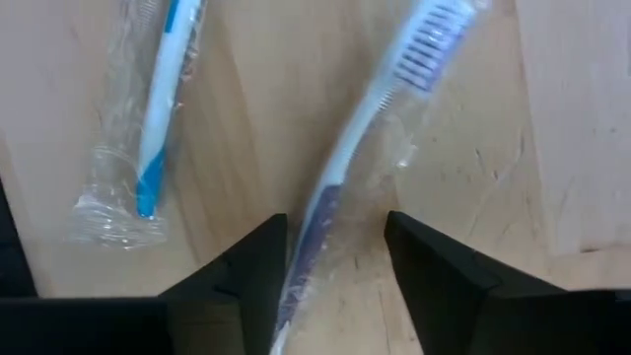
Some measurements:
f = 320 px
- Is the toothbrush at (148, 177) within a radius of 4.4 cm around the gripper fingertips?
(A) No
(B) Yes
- A
